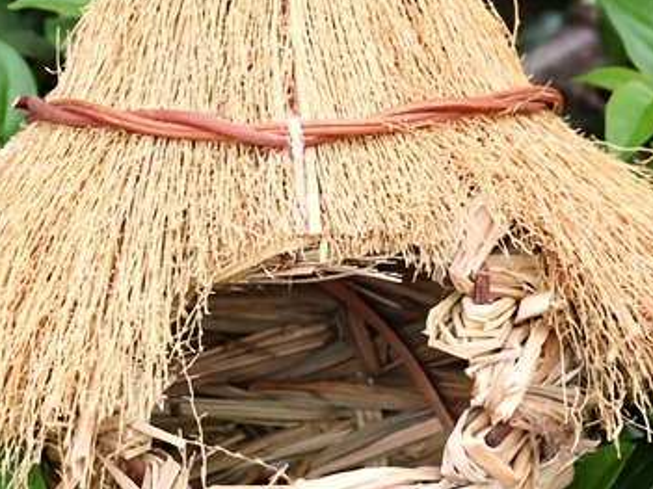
Query: For this image, determine the depth of the spot at pixel (226, 214). [millimeters]
Result: 561 mm
Query: For this image, determine the depth of the hanging straw birdhouse. [millimeters]
Result: 562 mm
Query: For this image, determine the depth of the brown raffia tie near (291, 127). [millimeters]
Result: 568 mm
Query: For this image, determine the depth of the spot at pixel (118, 367). [millimeters]
Result: 554 mm
Query: For this image, determine the depth of the spot at pixel (413, 118). [millimeters]
Result: 579 mm
Query: For this image, determine the depth of the spot at pixel (445, 199). [millimeters]
Result: 573 mm
Query: how far away is the hanging straw birdhouse near (296, 188) from the brown raffia tie near (291, 127)
[millimeters]
Result: 15 mm
